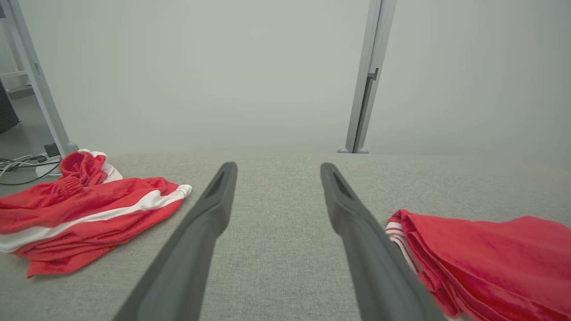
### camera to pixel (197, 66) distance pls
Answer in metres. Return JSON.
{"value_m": 0.636}

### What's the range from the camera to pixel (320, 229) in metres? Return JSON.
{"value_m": 0.253}

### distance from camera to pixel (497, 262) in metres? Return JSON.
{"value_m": 0.183}

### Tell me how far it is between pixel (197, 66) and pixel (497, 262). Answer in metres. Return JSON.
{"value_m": 0.730}

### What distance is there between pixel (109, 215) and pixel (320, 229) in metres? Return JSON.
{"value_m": 0.235}

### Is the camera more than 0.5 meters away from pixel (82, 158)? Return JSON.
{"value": false}

